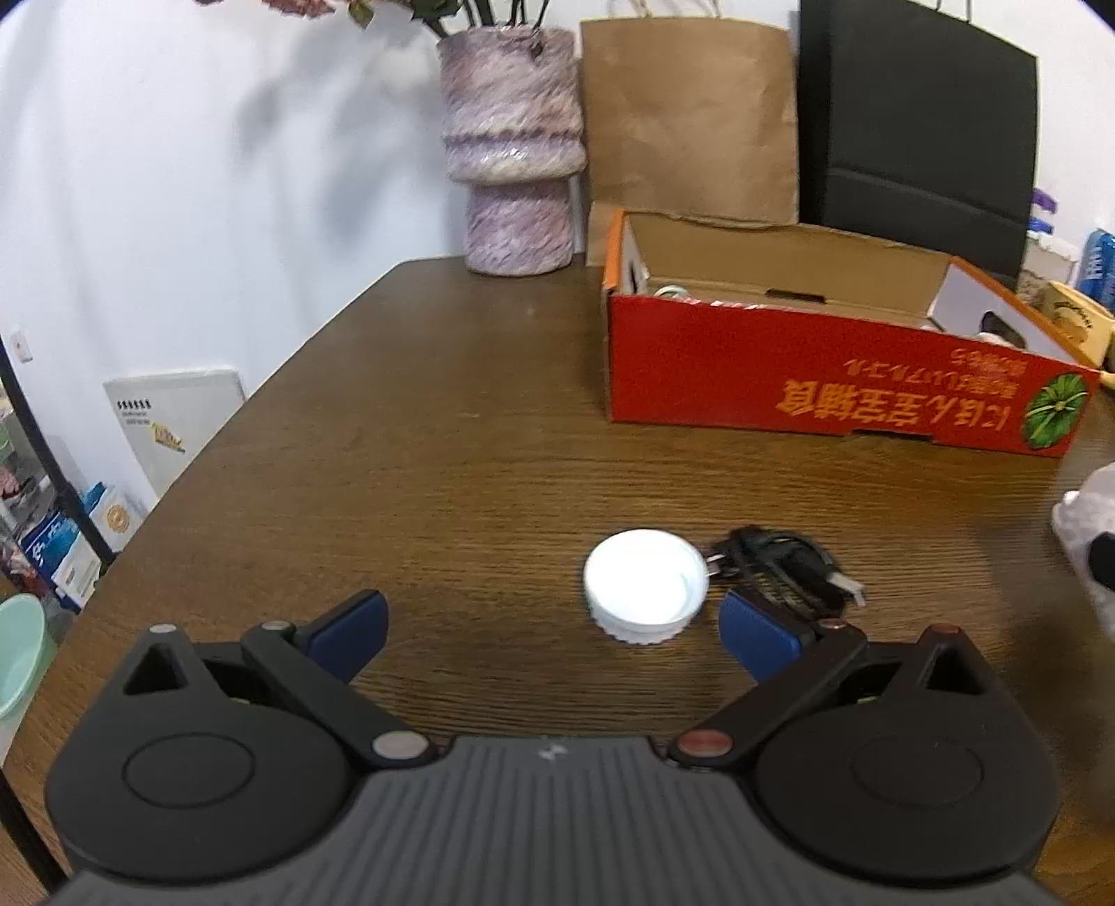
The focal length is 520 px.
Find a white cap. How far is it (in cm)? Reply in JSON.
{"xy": [644, 585], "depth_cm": 16.6}
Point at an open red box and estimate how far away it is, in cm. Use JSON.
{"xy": [828, 376], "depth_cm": 22.9}
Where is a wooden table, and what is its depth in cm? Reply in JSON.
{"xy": [433, 446], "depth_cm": 26.2}
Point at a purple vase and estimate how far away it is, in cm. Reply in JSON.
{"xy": [512, 150], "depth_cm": 38.5}
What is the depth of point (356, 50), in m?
0.42
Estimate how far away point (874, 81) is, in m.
0.30
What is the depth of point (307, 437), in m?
0.28
